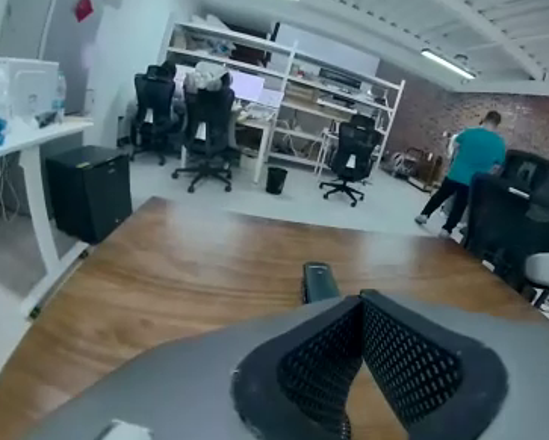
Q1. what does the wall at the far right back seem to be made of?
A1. Brick, by the look of it

Q2. What is the depth separation between pixel (480, 300) and pixel (521, 259), the farther of the two? Use a full sentence.
A2. From the camera, pixel (521, 259) is more distant than pixel (480, 300) by 0.19 m.

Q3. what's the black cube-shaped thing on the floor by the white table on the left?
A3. It looks like a mini fridge or a small cabinet.

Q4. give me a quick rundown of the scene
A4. It's an office or lab space seen over a brown wood-look tabletop, with the black gripper fingers in the foreground. Behind it are black office chairs, desks and white shelving loaded with stuff. A person in a teal shirt and dark pants is standing on the right, near the brick wall.

Q5. What's the camera depth reading for pixel (531, 26)? Use a full sentence.
A5. Seen from the camera, pixel (531, 26) lies at a depth of 0.77 m.

Q6. What distance separates the spot @ (319, 281) from the camera? Use a full sentence.
A6. The range from the camera to the spot @ (319, 281) is 0.36 m.

